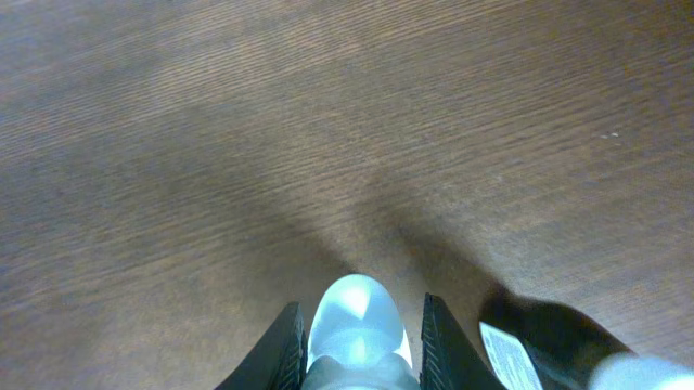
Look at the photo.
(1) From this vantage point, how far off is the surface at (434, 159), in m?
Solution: 0.218 meters from the camera.
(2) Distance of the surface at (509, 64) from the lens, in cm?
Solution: About 23.0 centimeters.
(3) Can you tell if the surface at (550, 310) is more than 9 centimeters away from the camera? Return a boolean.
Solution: True
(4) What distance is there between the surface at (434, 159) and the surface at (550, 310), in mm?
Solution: Around 105 millimeters.
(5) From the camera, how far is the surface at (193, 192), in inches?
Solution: Estimated at 8.6 inches.
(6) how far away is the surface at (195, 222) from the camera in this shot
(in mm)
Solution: Estimated at 215 millimeters.
